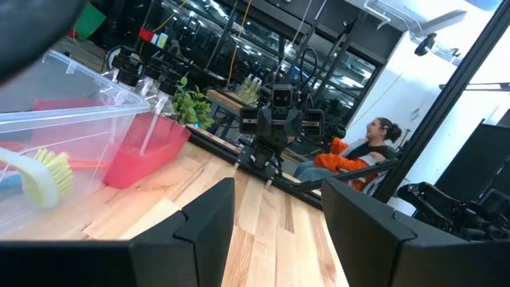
<question>What advance is still needed to bring the fingertips level with the yellow-green brush located at (x=45, y=171)?</question>
<answer>About 5.5 inches</answer>
<question>left shift needed to align gripper with the yellow-green brush located at (x=45, y=171)? (yes/no)</question>
<answer>Yes</answer>
